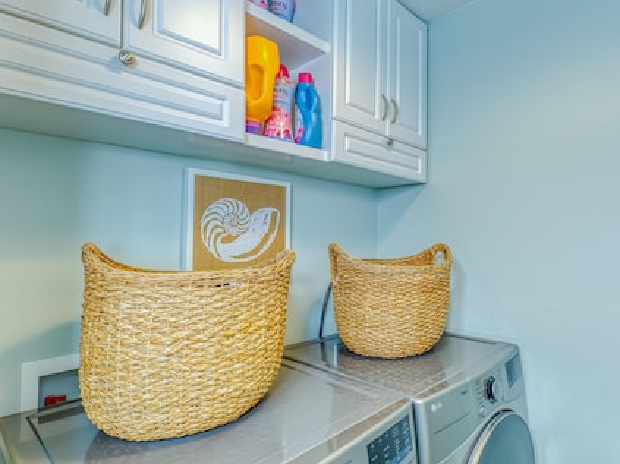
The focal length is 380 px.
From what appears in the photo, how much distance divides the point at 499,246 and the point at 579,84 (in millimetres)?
647

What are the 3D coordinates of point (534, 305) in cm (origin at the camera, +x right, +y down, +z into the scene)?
(84, 27, 130)

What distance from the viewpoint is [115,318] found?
29.7 inches

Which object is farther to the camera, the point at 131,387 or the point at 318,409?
the point at 318,409

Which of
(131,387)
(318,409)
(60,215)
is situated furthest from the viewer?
(60,215)

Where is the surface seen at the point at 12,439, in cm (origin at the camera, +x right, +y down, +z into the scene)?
(-59, 42, 88)

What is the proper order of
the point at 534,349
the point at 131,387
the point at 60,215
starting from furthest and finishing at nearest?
the point at 534,349
the point at 60,215
the point at 131,387

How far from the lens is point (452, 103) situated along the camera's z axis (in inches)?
61.7

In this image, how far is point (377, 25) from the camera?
55.5 inches

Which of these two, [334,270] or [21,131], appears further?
[334,270]

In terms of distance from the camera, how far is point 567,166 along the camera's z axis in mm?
1215

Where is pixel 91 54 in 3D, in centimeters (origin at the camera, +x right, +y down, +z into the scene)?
(-43, -36, 83)

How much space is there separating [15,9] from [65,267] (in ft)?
1.97

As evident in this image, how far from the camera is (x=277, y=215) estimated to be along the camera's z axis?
1.49 meters

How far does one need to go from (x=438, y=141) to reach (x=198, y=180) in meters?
1.01

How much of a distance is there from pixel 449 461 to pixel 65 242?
1.13 meters

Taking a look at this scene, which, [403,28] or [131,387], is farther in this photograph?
[403,28]

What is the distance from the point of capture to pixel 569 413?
1.20 m

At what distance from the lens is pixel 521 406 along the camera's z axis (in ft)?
4.09

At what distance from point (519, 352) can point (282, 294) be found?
39.3 inches

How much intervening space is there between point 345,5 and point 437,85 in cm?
58

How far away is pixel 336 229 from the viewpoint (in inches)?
66.8

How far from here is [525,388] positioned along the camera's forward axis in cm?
131
